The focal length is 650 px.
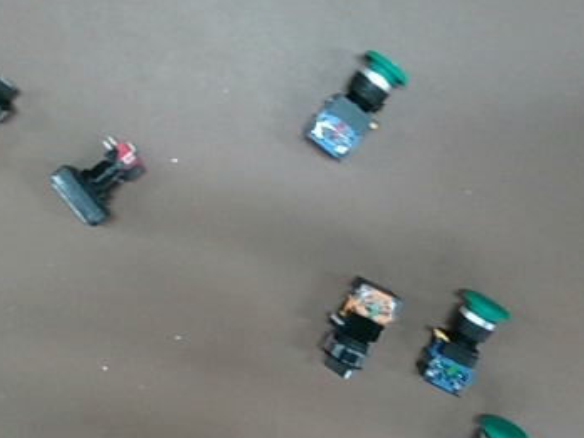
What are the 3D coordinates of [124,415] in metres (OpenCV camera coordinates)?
(-0.142, 0.168, 0.533)

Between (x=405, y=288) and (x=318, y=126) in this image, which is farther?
(x=405, y=288)

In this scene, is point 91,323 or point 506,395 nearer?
point 91,323

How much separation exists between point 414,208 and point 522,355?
0.507 ft

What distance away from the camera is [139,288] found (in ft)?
1.694

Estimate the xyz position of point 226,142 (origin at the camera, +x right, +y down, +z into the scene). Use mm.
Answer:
(-52, -59, 505)

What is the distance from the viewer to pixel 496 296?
1.784 feet

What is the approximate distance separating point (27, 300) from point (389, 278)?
296 mm

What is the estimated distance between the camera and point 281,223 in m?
0.519

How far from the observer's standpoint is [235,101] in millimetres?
501

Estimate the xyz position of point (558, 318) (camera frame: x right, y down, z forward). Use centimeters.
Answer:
(21.3, 8.1, 55.1)

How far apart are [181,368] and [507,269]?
276 millimetres

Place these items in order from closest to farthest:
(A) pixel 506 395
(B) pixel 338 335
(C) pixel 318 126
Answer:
(C) pixel 318 126 < (B) pixel 338 335 < (A) pixel 506 395

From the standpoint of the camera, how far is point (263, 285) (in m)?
0.525

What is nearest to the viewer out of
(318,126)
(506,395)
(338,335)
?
(318,126)

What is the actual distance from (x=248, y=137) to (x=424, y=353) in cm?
22.5

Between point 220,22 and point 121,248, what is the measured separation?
0.629 ft

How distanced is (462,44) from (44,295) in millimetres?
383

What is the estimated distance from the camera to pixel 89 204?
18.63 inches

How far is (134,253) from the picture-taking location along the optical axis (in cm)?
51.2

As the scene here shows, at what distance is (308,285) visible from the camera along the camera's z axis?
52.8 centimetres

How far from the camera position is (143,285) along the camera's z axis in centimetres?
51.6

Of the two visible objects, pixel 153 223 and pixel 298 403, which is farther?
pixel 298 403
